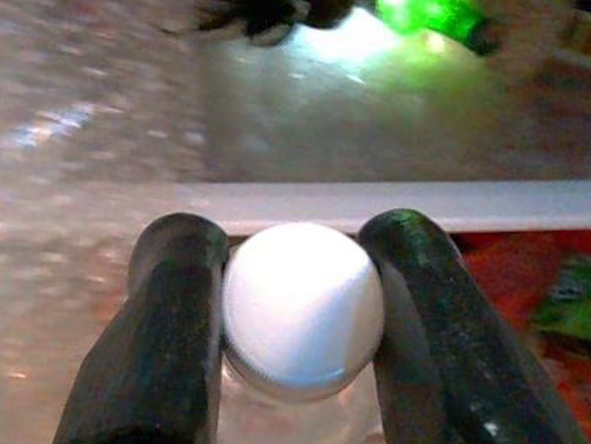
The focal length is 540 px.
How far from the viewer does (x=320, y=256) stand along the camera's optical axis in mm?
88

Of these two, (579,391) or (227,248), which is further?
(579,391)

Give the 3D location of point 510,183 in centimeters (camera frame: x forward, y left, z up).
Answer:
(33.1, -12.9, 2.3)

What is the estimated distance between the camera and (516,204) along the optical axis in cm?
31.7

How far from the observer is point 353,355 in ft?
0.263

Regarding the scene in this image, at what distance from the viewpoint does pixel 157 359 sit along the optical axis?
0.200ft

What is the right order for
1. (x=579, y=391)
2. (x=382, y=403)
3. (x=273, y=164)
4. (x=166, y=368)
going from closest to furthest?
(x=166, y=368)
(x=382, y=403)
(x=273, y=164)
(x=579, y=391)

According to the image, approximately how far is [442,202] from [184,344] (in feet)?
0.875

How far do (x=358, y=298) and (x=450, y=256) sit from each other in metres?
0.016

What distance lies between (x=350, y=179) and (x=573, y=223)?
0.128m

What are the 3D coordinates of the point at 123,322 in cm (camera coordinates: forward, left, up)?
(6.8, 2.2, -1.3)

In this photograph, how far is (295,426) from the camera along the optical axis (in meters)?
0.103

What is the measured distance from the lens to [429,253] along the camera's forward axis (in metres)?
0.083

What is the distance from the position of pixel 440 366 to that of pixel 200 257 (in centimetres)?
3.8

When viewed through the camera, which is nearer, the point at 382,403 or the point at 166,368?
the point at 166,368

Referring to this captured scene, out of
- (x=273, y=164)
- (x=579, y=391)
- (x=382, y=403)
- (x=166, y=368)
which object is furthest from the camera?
(x=579, y=391)

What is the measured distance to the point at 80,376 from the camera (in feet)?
0.209

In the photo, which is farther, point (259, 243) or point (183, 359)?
point (259, 243)

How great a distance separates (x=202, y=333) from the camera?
0.068 meters

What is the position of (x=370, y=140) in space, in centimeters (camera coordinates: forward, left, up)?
(33.4, -4.6, 5.1)

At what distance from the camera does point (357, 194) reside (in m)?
0.303
